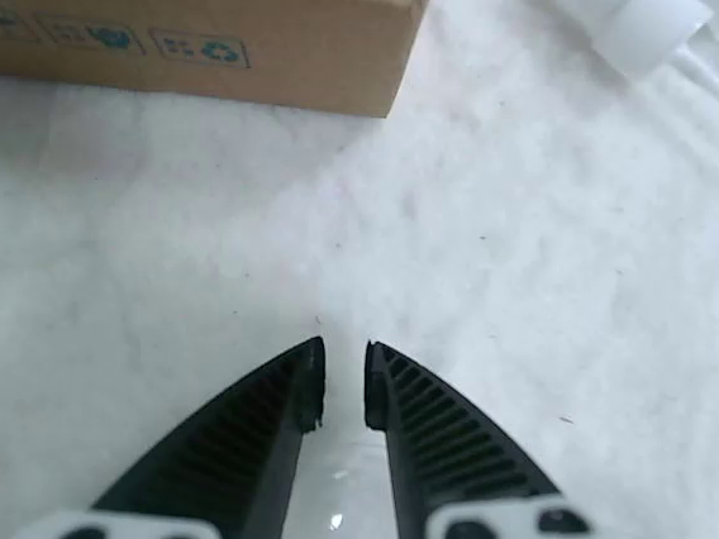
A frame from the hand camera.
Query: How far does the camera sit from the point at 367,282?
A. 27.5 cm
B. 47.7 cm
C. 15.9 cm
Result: C. 15.9 cm
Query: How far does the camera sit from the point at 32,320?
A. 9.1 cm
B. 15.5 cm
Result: B. 15.5 cm
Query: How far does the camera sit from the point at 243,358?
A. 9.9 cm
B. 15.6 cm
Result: B. 15.6 cm
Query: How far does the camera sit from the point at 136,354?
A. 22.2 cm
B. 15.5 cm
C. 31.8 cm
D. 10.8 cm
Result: B. 15.5 cm
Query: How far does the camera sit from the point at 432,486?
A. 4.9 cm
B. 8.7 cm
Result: B. 8.7 cm
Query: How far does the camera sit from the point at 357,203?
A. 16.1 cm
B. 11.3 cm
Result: A. 16.1 cm
